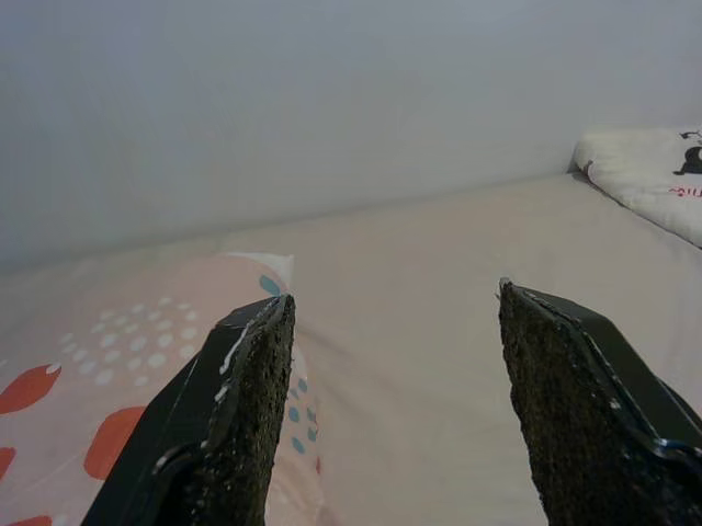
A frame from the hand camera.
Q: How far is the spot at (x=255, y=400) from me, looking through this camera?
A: Its depth is about 76 mm.
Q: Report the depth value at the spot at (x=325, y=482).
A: The camera is 443 mm from the spot at (x=325, y=482).
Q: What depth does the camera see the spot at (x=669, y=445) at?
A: About 57 mm.
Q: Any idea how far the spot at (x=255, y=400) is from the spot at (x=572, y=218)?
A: About 898 mm apart.
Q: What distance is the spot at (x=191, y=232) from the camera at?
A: Maybe 838 mm.
